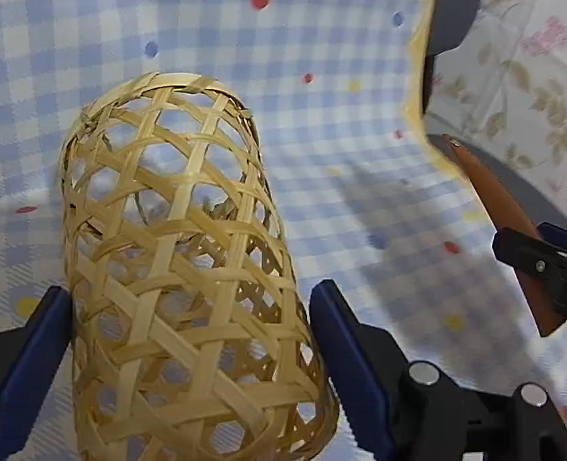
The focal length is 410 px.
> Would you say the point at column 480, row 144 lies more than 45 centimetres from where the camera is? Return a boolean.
True
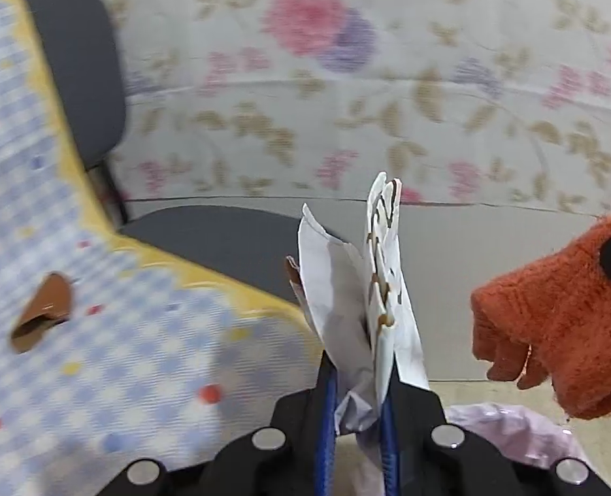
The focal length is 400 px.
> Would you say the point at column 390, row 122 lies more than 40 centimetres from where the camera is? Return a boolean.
True
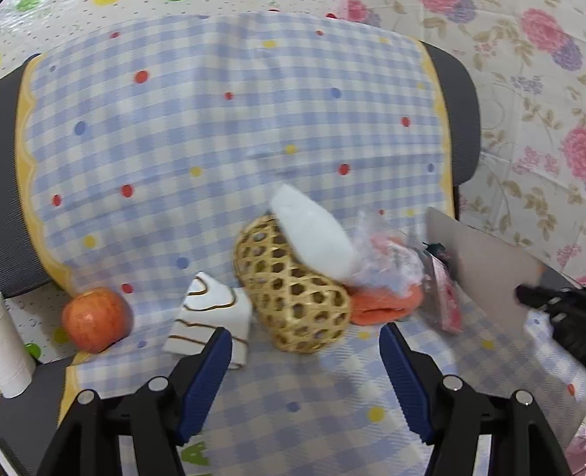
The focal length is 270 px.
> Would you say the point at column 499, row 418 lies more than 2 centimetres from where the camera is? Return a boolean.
True
